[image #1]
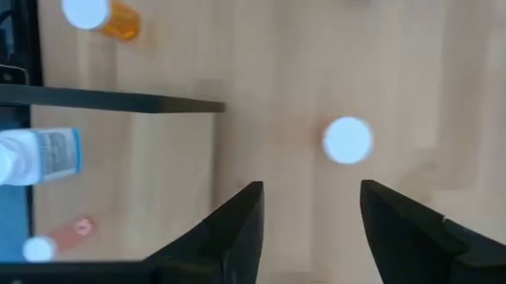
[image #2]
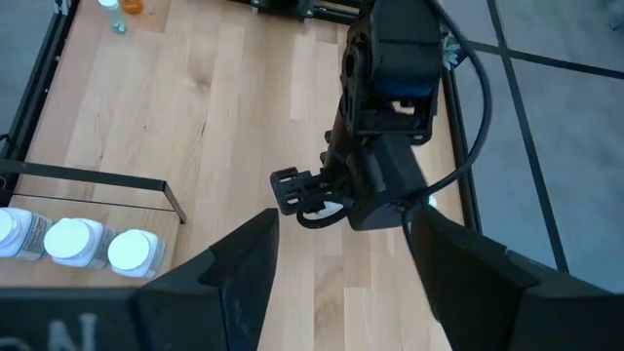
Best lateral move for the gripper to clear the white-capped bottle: right.
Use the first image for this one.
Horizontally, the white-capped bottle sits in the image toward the right.
